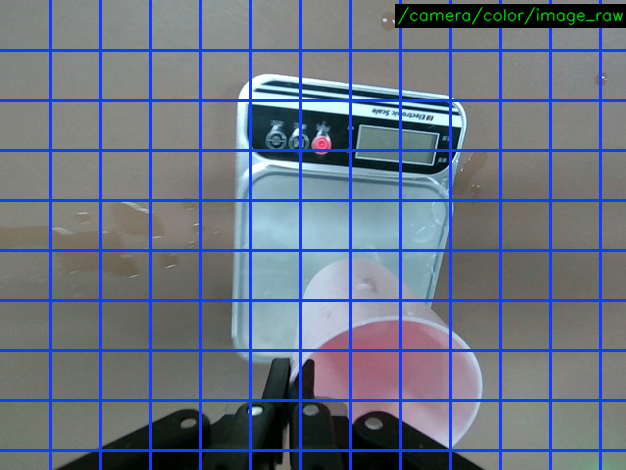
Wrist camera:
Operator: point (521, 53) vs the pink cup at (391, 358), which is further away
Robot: point (521, 53)
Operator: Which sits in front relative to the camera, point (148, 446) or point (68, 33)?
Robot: point (148, 446)
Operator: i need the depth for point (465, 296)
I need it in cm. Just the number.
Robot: 32.5
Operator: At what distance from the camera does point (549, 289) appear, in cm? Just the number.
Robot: 33.1
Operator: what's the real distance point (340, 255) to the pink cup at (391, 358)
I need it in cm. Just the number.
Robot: 8.1
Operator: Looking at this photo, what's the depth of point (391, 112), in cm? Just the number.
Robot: 23.7
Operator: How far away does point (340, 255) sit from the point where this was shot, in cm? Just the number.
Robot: 26.3
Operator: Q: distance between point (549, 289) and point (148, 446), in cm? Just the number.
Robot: 34.0
